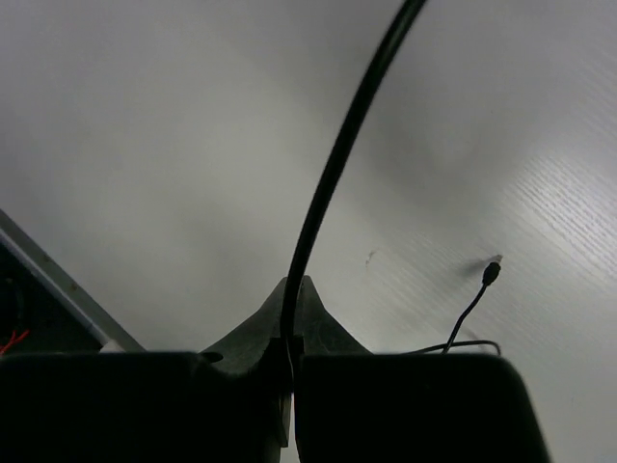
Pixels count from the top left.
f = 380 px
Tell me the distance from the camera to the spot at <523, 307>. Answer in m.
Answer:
0.260
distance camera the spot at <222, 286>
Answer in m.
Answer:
0.302
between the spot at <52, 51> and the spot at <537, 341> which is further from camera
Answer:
spot at <52, 51>
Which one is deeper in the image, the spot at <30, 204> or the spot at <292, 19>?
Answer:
spot at <30, 204>
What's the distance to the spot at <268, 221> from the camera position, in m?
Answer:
0.291
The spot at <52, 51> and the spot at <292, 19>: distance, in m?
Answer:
0.208
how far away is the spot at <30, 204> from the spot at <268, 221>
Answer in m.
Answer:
0.220
